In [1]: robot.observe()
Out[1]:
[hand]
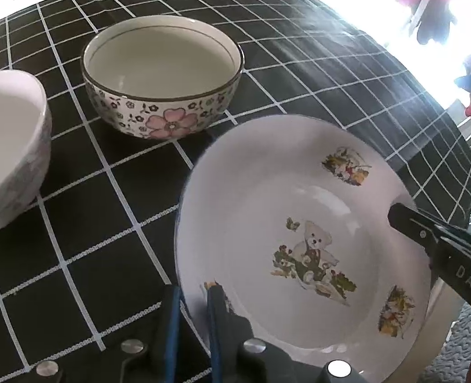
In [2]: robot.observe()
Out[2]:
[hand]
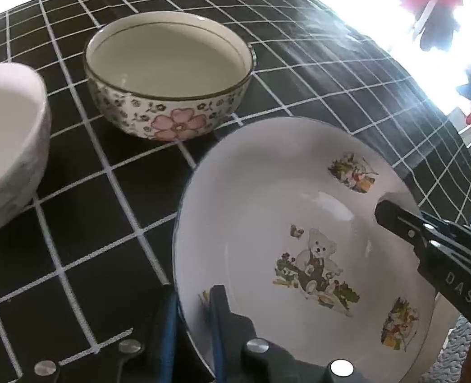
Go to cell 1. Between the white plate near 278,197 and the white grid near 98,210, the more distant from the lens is the white plate.
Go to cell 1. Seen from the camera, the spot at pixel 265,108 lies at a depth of 22 cm.
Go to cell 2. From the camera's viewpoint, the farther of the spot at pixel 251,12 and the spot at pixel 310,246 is the spot at pixel 251,12.
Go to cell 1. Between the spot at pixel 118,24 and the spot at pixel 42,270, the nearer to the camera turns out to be the spot at pixel 42,270.
